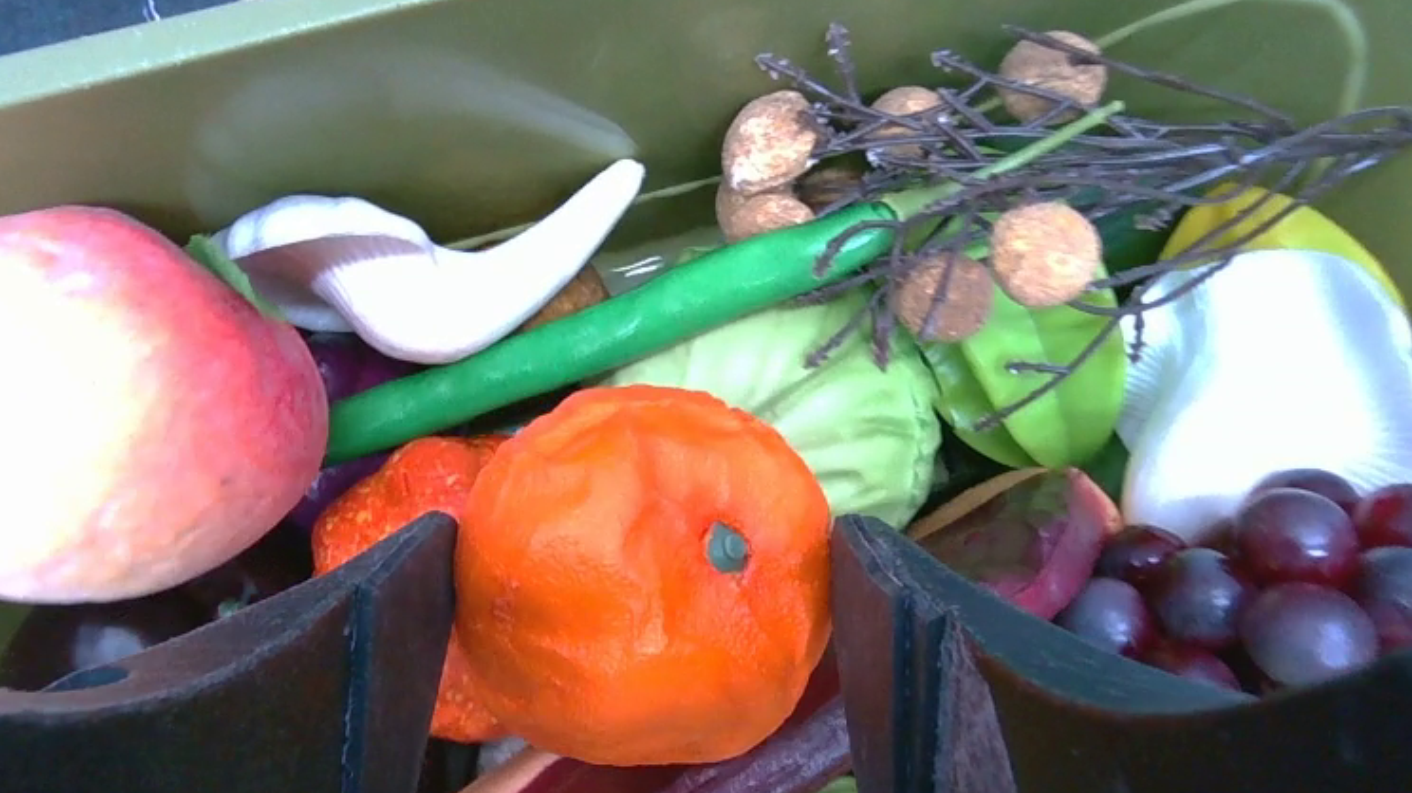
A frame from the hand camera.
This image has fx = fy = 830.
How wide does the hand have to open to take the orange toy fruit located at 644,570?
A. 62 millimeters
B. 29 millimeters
A.
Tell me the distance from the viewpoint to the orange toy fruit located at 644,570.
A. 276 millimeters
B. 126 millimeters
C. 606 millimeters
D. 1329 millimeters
B.
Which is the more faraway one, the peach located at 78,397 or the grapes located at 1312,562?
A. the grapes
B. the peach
A.
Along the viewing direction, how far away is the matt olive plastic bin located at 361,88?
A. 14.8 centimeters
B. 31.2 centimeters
A.
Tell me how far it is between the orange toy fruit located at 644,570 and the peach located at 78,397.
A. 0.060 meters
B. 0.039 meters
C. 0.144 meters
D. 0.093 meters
D.
